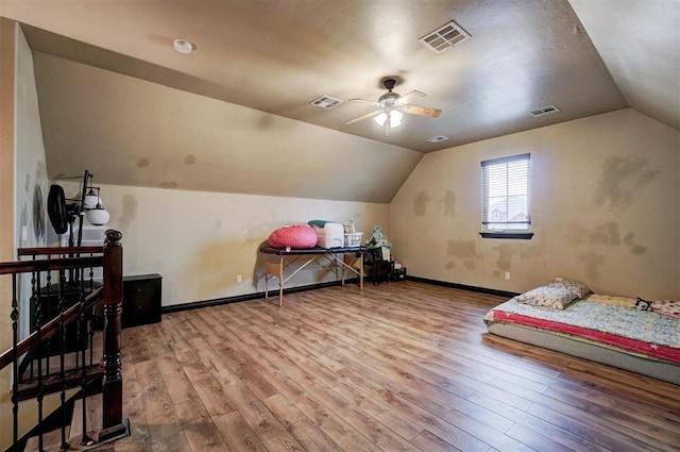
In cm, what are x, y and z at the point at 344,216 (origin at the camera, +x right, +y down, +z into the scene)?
(11, -21, 671)

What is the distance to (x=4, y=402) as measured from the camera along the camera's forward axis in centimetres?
221

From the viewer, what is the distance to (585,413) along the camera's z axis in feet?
6.70

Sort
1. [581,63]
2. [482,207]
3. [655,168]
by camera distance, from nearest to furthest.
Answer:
[581,63]
[655,168]
[482,207]

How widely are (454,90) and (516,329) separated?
277 centimetres

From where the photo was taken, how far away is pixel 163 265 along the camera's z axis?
14.3 feet

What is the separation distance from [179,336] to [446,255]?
16.0ft

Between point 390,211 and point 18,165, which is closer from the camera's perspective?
point 18,165

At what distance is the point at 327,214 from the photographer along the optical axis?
6.37 m

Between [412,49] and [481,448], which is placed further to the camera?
[412,49]

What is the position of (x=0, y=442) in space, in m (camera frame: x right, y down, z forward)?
(-2.58, 1.65, 2.28)

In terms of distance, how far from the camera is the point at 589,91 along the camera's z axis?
348 centimetres

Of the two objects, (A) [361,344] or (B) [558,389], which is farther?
(A) [361,344]

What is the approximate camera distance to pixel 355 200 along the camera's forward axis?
6.81 metres

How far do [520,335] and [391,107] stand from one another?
286 cm

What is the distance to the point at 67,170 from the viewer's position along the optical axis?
3.73 metres

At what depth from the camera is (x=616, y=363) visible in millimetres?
2707

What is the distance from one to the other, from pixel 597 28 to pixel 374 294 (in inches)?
177

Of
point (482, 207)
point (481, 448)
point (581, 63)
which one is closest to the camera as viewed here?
point (481, 448)

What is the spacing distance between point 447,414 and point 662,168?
4.31 metres

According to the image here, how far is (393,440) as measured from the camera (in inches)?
69.7

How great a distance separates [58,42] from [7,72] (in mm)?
511

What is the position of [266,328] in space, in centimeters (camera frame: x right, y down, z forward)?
(-92, 127, 372)
